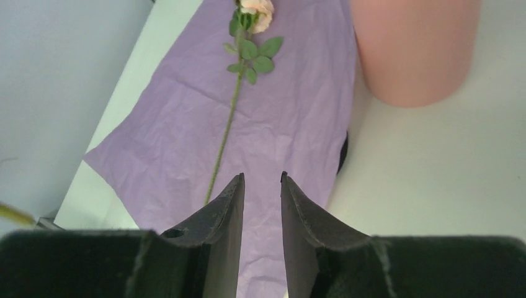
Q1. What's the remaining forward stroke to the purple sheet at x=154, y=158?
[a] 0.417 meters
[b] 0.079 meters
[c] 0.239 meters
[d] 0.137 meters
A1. c

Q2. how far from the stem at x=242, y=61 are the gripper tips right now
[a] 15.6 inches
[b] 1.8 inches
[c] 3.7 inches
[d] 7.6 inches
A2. a

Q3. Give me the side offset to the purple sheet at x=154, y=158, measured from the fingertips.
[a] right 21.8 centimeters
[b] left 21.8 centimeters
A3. b

